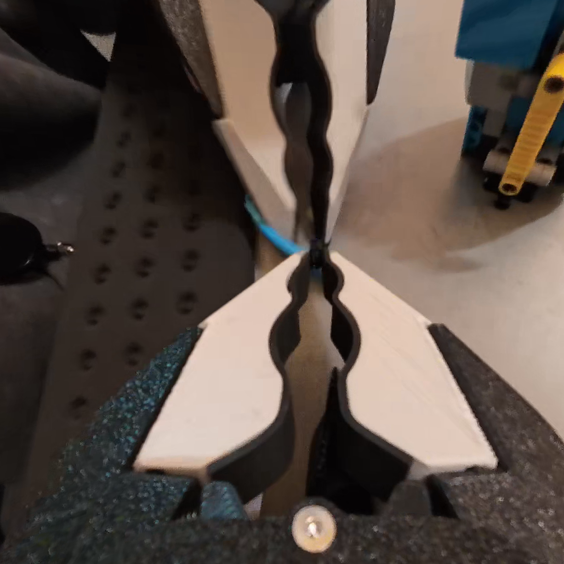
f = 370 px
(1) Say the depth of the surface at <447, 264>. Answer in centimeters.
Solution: It's about 16.4 cm away.
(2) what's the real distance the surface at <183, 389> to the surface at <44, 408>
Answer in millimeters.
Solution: 131 mm
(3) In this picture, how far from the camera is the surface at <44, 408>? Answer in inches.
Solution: It's about 6.9 in away.
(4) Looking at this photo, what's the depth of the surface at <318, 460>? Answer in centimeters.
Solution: It's 14.7 cm away.
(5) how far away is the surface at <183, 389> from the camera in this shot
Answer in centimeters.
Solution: About 8.0 cm.
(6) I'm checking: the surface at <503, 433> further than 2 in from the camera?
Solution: Yes
